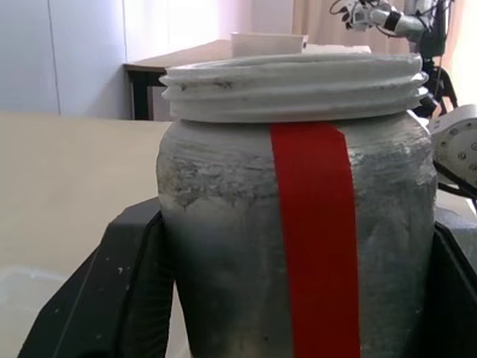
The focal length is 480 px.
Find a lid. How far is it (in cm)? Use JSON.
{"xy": [329, 86], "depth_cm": 6.8}
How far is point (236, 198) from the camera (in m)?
0.067
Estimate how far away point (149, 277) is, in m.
0.074
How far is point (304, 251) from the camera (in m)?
0.065
